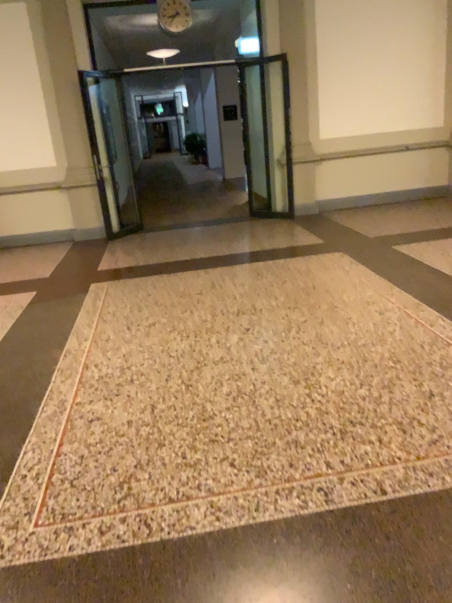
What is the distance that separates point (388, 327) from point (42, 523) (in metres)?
2.50

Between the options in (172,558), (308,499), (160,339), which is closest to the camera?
(172,558)

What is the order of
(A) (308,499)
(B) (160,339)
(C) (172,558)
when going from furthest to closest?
1. (B) (160,339)
2. (A) (308,499)
3. (C) (172,558)

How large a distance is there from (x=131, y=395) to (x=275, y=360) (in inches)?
36.0

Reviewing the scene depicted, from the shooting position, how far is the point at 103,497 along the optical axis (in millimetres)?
2123

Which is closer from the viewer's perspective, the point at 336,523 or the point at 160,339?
the point at 336,523

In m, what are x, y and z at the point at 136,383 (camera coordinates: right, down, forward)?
(-0.54, 0.54, 3.06)

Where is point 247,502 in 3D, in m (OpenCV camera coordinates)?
(0.09, 0.83, 2.02)

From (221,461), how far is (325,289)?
2435 millimetres

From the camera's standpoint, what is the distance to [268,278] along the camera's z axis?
481cm

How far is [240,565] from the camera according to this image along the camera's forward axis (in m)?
1.73

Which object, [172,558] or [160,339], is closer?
[172,558]

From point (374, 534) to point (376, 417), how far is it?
76 centimetres

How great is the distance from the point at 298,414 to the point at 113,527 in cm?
106

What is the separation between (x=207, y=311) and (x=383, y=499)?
7.85ft

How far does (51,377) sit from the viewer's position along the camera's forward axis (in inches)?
129

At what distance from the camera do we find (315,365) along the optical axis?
3.08m

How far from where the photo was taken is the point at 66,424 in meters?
2.70

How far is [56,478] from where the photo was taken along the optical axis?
2.27m

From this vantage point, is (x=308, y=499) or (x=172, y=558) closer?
(x=172, y=558)

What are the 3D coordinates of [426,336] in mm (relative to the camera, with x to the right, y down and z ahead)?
(1325, 276, 3322)

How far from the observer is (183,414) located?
2.68 metres

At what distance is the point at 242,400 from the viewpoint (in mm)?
2756
